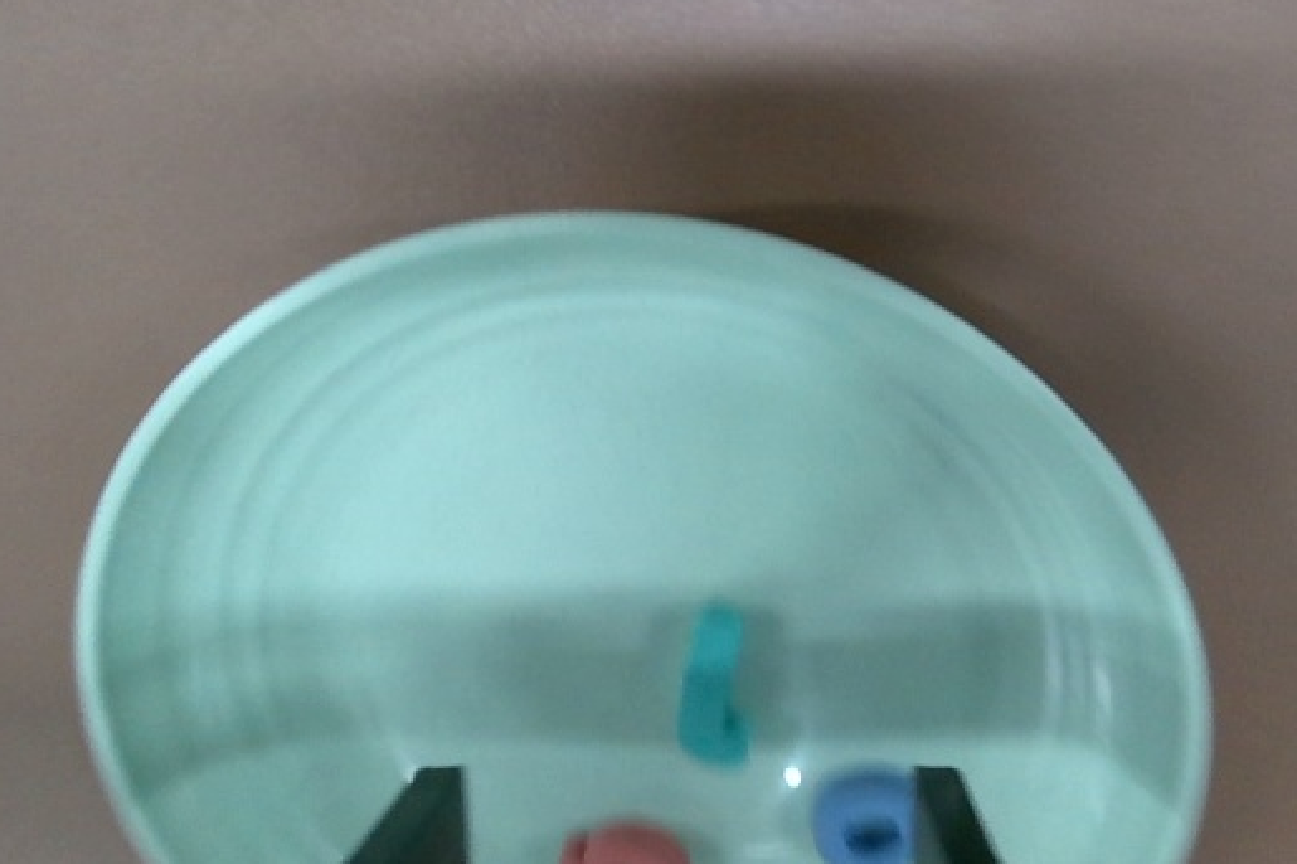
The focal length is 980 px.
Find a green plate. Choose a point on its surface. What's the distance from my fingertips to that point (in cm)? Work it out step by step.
Where the fingertips would meet: at (689, 805), depth ~ 16.4 cm
Green plate: at (441, 399), depth ~ 17.1 cm
Forward = object depth - fingertip depth = 17.1 - 16.4 = 0.7 cm
Right of the fingertips ~ -4.4 cm
Down from the fingertips ~ -6.9 cm
Total distance = sqrt(forward**2 + right**2 + down**2) = sqrt(0.7**2 + (-4.4)**2 + (-6.9)**2) = 8.2 cm
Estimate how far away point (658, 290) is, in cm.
15.6
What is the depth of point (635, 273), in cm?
15.2
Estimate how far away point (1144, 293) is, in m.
0.16
